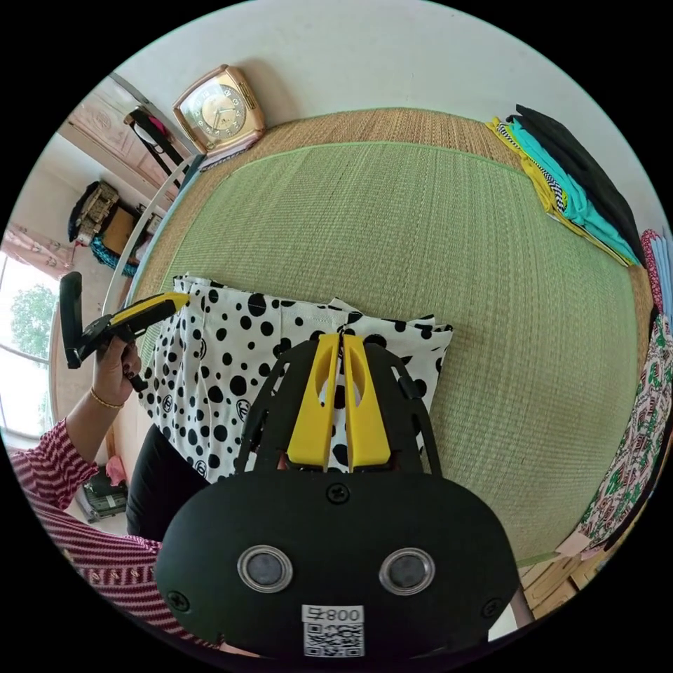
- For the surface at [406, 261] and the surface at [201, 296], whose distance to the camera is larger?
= surface at [201, 296]
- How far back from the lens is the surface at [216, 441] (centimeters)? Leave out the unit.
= 19.9
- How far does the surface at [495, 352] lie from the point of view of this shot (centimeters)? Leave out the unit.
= 14.5
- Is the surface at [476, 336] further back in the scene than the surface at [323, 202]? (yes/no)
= no
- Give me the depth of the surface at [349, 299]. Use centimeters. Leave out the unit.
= 19.5
